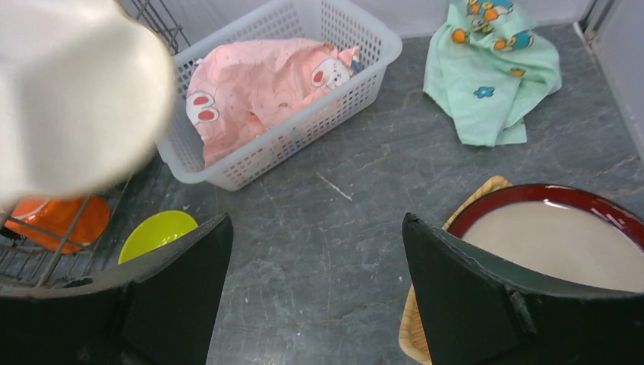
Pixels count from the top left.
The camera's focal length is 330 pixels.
Which way should the wrist camera pan, left or right, to bring the cream divided plate at <88, 66> to the middle of the image? Answer: Left
Which side of the image is free of the cream divided plate at <88, 66>, left or right? Answer: Right
